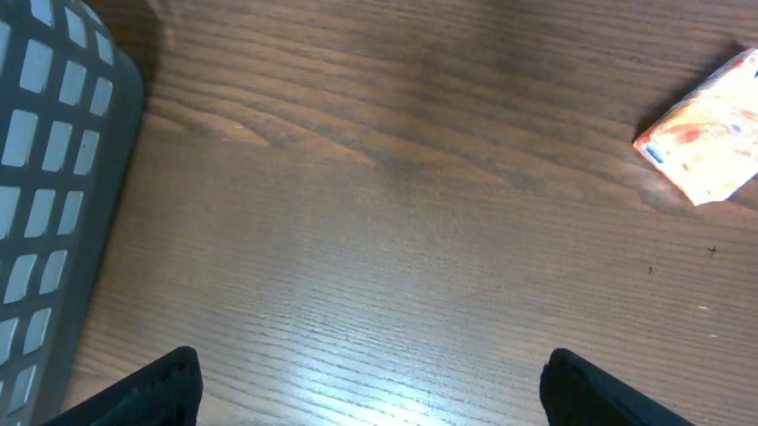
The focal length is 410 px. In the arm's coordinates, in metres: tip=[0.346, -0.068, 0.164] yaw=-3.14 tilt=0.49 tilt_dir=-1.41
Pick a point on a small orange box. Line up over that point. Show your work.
Small orange box: pixel (712, 126)
Going straight down, the gripper lands at: (388, 285)
Gap right in the image ~ 0.180 m
Gap up in the image ~ 0.097 m
Image right, in the arm's axes = (cos(yaw), sin(yaw)) = (cos(-3.14), sin(-3.14)) = (-1.000, -0.002)
Image up, in the arm's axes = (-sin(yaw), cos(yaw)) = (0.002, -1.000)
Move = gap right * image right + gap up * image up = 0.180 * (-1.000, -0.002) + 0.097 * (0.002, -1.000) = (-0.180, -0.097) m
New position = tip + move = (0.346, -0.068) + (-0.180, -0.097) = (0.166, -0.165) m
Length of the move = sqrt((-0.180)**2 + (-0.097)**2) = 0.204 m
Lined up before the move (within 0.02 m)? 0.204 >= 0.02, so no
